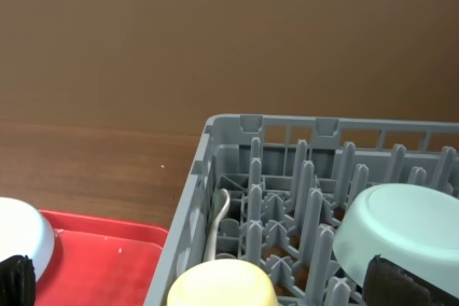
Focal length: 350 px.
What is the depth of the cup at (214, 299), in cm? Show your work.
Real size: about 5.6 cm
Endpoints: (167, 299), (276, 299)
Size in pixels = 276 - 167 = 109 px
Distance = focal length * real size / size in pixels = 350 * 5.6 / 109 = 18.0 cm
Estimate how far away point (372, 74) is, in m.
0.544
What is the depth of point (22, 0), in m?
0.618
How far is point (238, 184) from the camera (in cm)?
46.0
